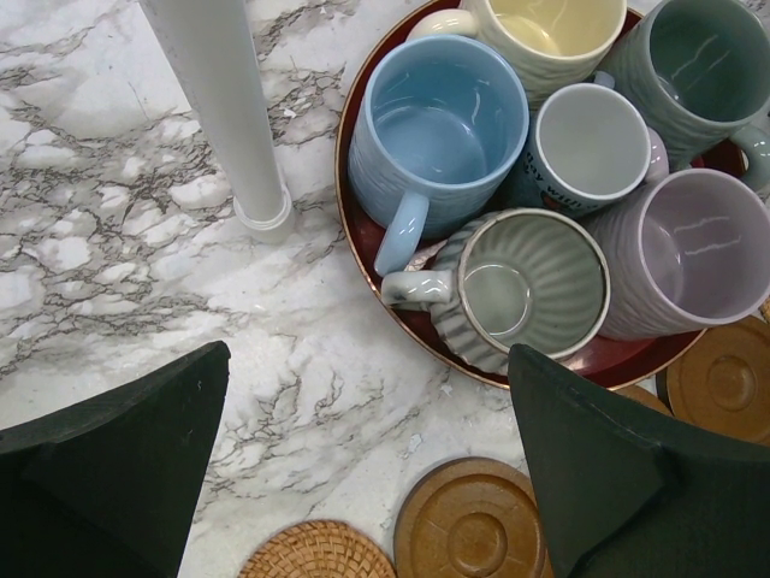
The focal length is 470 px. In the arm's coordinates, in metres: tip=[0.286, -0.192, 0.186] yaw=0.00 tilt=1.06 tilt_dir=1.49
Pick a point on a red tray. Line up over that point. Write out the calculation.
Red tray: at (614, 364)
Going straight down, the gripper lands at: (344, 368)
Error right in the image ≈ 0.191 m
Error up in the image ≈ 0.002 m
Image right, in the arm's axes = (cos(yaw), sin(yaw)) = (cos(0.00), sin(0.00)) = (1.000, 0.000)
Image up, in the arm's axes = (-sin(yaw), cos(yaw)) = (0.000, 1.000)
Move = error right × image right + error up × image up = 0.191 × (1.000, 0.000) + 0.002 × (0.000, 1.000) = (0.191, 0.002) m
New position = tip + move = (0.286, -0.192) + (0.191, 0.002) = (0.477, -0.190) m
Distance to move = √(0.191² + 0.002²) = 0.191 m
Lined up before moving (within 0.02 m)? 0.191 ≥ 0.02, so no
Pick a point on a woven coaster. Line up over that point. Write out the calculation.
Woven coaster: at (321, 548)
Going straight down, the gripper lands at: (344, 368)
Error right in the image ≈ -0.013 m
Error up in the image ≈ -0.113 m
Image right, in the arm's axes = (cos(yaw), sin(yaw)) = (cos(0.00), sin(0.00)) = (1.000, 0.000)
Image up, in the arm's axes = (-sin(yaw), cos(yaw)) = (0.000, 1.000)
Move = error right × image right + error up × image up = -0.013 × (1.000, 0.000) + (-0.113) × (0.000, 1.000) = (-0.013, -0.113) m
New position = tip + move = (0.286, -0.192) + (-0.013, -0.113) = (0.273, -0.305) m
Distance to move = √((-0.013)² + (-0.113)²) = 0.114 m
Lined up before moving (within 0.02 m)? 0.114 ≥ 0.02, so no
